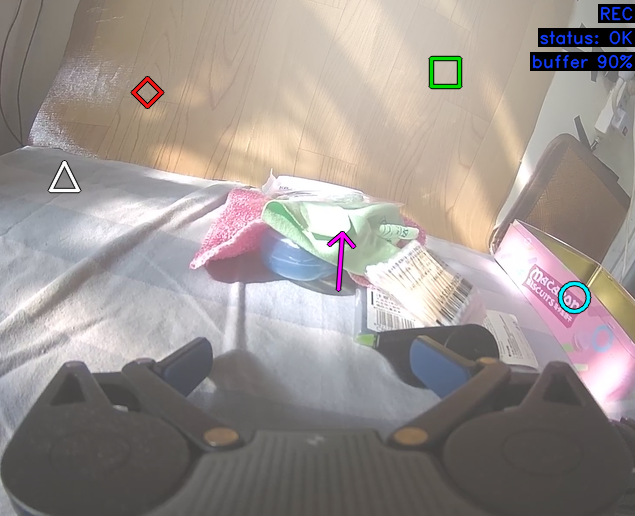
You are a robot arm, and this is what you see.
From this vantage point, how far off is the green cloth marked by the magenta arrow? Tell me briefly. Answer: 20.3 centimetres.
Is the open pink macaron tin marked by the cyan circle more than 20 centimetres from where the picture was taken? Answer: yes
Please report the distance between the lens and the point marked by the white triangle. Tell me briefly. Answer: About 26.2 centimetres.
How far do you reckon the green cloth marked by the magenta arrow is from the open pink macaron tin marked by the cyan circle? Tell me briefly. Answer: ~30.3 centimetres
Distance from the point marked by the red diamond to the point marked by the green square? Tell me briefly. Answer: That's roughly 42.1 centimetres.
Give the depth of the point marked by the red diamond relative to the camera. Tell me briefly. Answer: Its depth is about 35.9 centimetres.
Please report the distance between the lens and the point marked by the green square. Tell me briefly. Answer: Approximately 38.2 centimetres.
